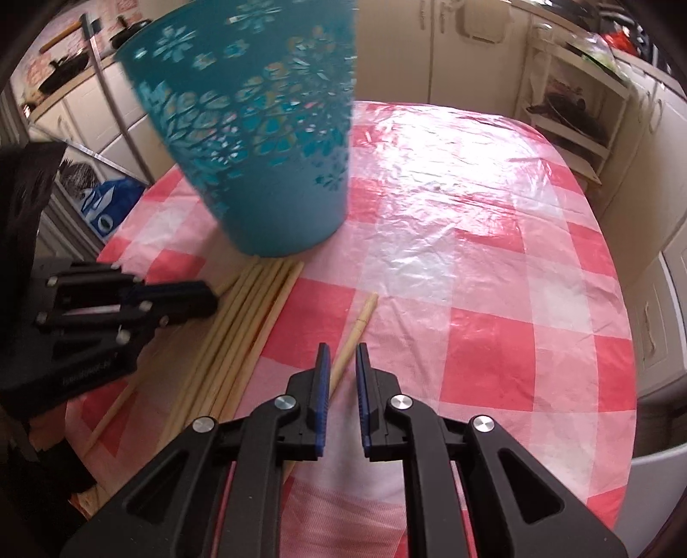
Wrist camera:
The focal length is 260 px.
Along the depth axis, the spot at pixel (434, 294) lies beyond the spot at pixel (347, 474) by 5.0 centimetres.
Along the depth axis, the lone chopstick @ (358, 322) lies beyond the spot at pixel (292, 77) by 6.6 centimetres.
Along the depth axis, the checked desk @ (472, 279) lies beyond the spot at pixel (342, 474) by 5.3 centimetres.
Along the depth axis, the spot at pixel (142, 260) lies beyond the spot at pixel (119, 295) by 7.0 centimetres.
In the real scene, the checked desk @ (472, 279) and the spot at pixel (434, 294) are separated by 3.0 centimetres, point to point.
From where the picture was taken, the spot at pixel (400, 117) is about 28.5 centimetres away.
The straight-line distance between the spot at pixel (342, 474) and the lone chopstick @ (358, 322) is 8.3 centimetres.
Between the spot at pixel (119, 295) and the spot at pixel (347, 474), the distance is 16.2 centimetres.
